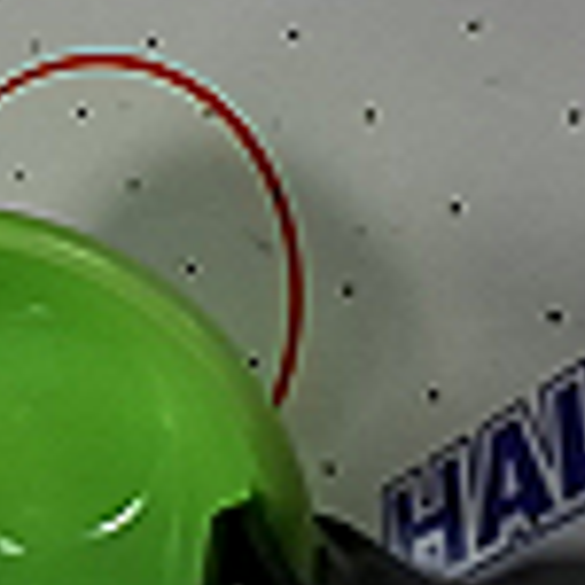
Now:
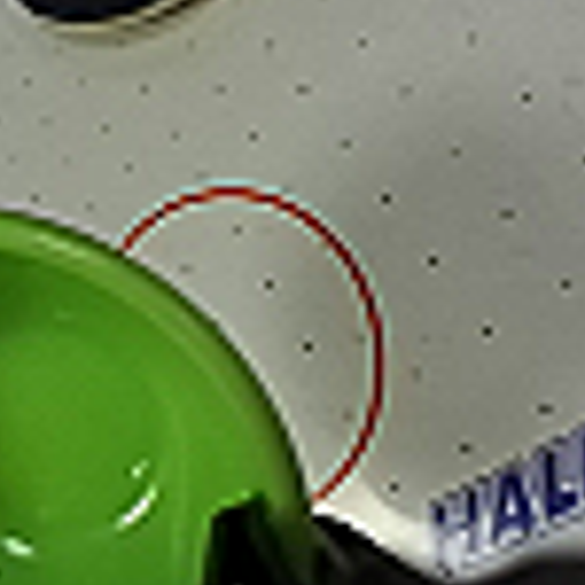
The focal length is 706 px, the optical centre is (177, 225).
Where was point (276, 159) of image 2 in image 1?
[131, 4]
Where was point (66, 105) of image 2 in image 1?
out of view
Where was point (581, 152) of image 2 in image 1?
out of view
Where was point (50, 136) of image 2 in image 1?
out of view
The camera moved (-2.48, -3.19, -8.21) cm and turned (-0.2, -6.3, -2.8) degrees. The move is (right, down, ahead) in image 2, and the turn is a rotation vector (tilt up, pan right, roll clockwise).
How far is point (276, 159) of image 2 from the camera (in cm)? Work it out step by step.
Match in image 1: (131, 4)
Lens distortion: small
Corrected for the turn = (131, 4) rotated by (0.2, 6.3, 2.8) degrees = (220, 1)
Shift in y = 1 - 159 = -158 px
Pixels from centre = 1 - 225 = -224 px
Depth = (focal length * move down - pixels from centre * move ahead) / shift = (706 * (-3.19) - (-224) * (-8.21)) / (-158) = (-2252.14 - 1839.04) / (-158) = -4091.18 / (-158) = 25.9 cm
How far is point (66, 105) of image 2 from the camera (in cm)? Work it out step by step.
Match in image 1: out of view, so can't triangulate
Depth by eye ≈ 32.7 cm
